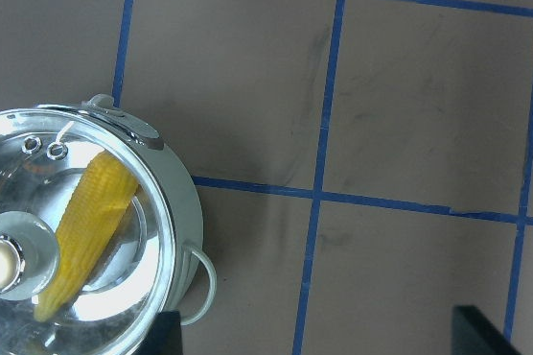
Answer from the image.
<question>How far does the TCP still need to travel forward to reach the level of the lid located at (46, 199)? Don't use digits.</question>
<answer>Three hundred nine millimetres</answer>
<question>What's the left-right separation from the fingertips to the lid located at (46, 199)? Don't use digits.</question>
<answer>Left: two hundred sixty-one millimetres</answer>
